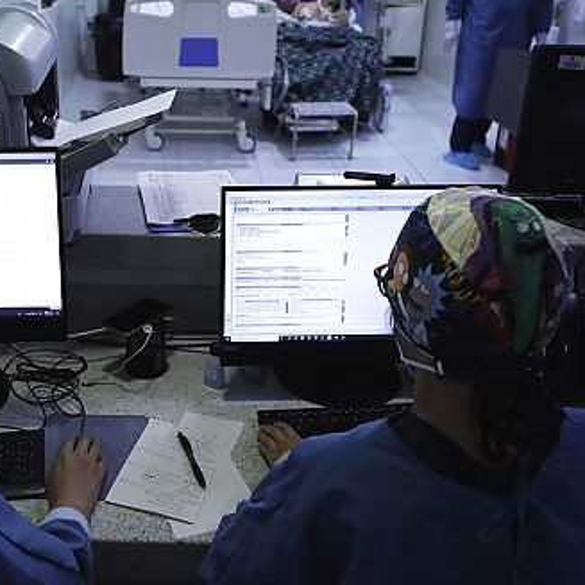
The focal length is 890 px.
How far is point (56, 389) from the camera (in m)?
1.408
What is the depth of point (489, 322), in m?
0.854
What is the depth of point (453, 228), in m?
0.878
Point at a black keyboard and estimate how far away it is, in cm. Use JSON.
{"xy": [330, 417], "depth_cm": 135.4}
